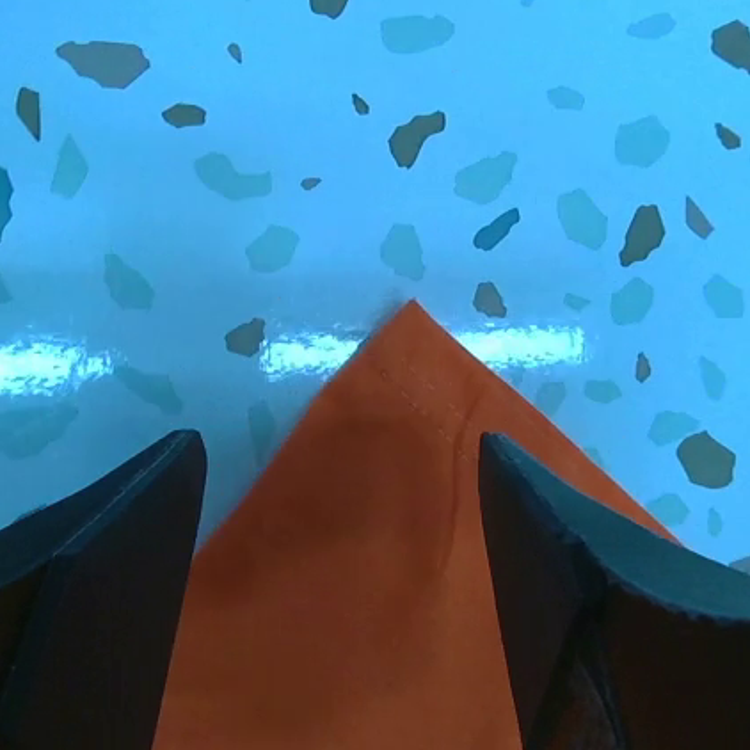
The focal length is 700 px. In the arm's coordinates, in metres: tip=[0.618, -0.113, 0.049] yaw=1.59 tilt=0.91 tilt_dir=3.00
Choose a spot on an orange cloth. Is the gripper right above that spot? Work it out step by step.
Orange cloth: pixel (336, 631)
Going straight down, the gripper lands at: (319, 432)
Error right in the image ≈ 0.004 m
Error up in the image ≈ -0.051 m
Image right, in the arm's axes = (cos(yaw), sin(yaw)) = (cos(1.59), sin(1.59)) = (-0.019, 1.000)
Image up, in the arm's axes = (-sin(yaw), cos(yaw)) = (-1.000, -0.019)
Move = error right · image right + error up · image up = 0.004 · (-0.019, 1.000) + (-0.051) · (-1.000, -0.019) = (0.051, 0.005) m
Goal = tip + move = (0.618, -0.113) + (0.051, 0.005) = (0.669, -0.108) m
Distance to move = √(0.051² + 0.005²) = 0.051 m
Lined up (within 0.02 m)? 0.051 ≥ 0.02, so no
